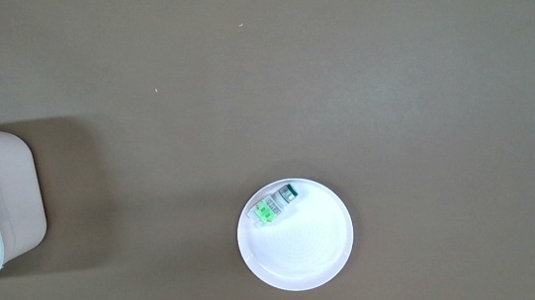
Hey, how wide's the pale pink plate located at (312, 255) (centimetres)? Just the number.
19
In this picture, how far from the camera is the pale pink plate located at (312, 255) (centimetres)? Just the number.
62
